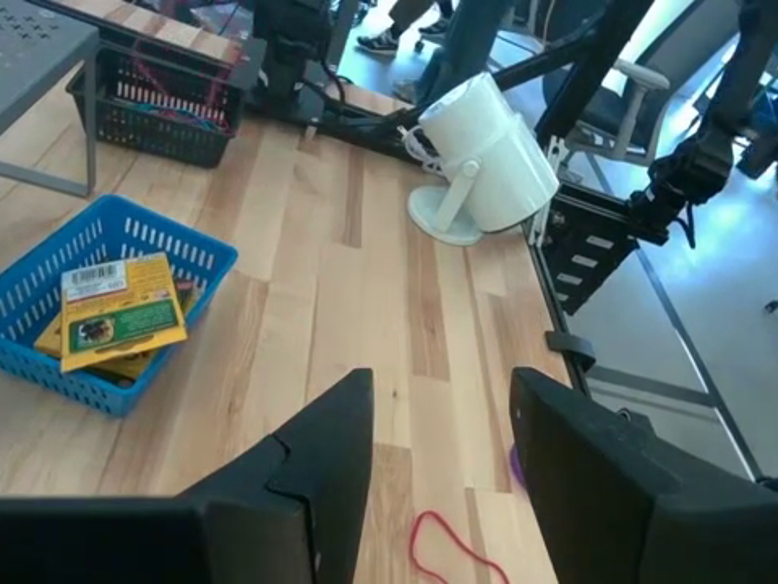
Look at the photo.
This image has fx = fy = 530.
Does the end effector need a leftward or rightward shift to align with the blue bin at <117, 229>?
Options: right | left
left
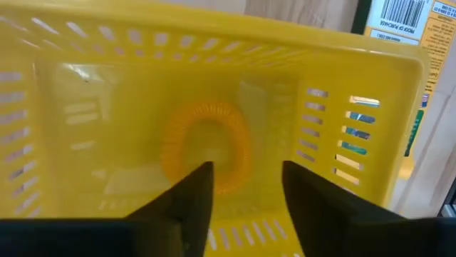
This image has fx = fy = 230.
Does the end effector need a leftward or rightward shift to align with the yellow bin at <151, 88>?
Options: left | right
left
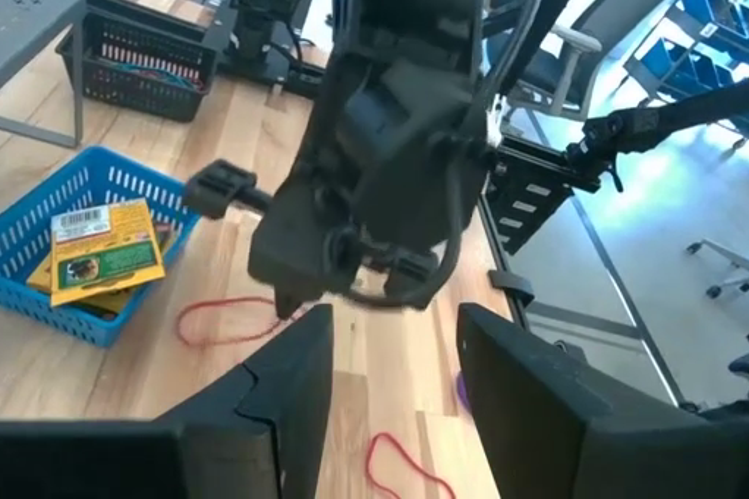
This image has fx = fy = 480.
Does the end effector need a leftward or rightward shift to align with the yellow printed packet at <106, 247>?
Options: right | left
left
